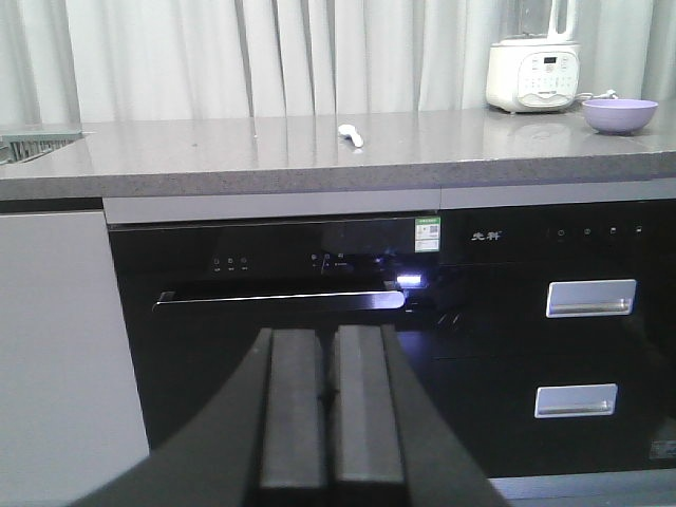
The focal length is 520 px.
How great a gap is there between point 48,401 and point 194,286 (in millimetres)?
384

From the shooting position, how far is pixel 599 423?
43.24 inches

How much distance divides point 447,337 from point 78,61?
121.4 centimetres

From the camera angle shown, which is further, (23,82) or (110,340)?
(23,82)

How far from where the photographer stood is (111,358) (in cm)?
100.1

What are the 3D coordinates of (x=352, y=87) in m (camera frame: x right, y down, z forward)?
(0.077, -0.409, 1.460)

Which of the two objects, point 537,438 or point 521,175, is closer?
point 521,175

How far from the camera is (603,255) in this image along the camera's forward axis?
96.8 cm

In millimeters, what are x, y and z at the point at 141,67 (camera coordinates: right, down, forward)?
(-510, -464, 1463)

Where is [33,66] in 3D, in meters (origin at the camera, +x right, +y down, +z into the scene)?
(-0.799, -0.461, 1.448)

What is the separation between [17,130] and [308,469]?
5.211 ft

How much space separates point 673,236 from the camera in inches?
37.75

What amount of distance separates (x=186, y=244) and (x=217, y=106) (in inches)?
26.71

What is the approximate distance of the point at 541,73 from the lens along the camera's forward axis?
127.3 centimetres

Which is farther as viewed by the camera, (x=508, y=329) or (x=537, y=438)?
(x=537, y=438)

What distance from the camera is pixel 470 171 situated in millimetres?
898

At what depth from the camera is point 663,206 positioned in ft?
3.084

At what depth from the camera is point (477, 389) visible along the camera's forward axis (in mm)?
1062

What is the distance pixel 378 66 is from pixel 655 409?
105.6 centimetres

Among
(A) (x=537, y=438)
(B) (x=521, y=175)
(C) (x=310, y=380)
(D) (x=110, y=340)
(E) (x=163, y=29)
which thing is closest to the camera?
(C) (x=310, y=380)

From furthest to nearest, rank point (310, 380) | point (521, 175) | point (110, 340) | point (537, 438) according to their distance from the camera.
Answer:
point (537, 438) → point (110, 340) → point (521, 175) → point (310, 380)

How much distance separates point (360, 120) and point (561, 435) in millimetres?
853

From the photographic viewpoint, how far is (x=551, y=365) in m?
1.047
